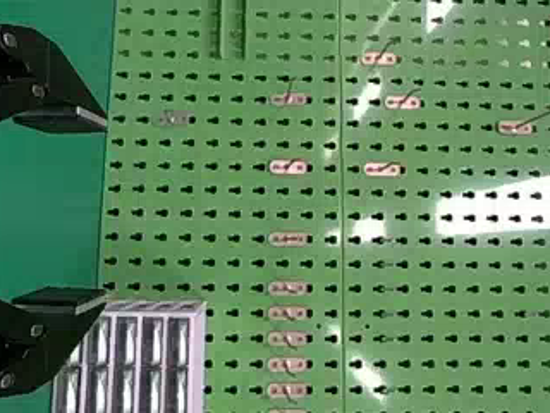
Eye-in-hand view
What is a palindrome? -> A palindrome is a word or phrase that reads the same forwards and backwards.
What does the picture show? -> A green perforated panel with small pinkish pieces mounted on it, a pale compartmented container at the lower left, and black gripper fingers at the left edge.
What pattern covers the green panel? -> Rows of dark keyhole-shaped holes
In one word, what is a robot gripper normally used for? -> Grasping
Is distance camera to the pegboard at x=432, y=258 smaller than 40 centimeters? -> no
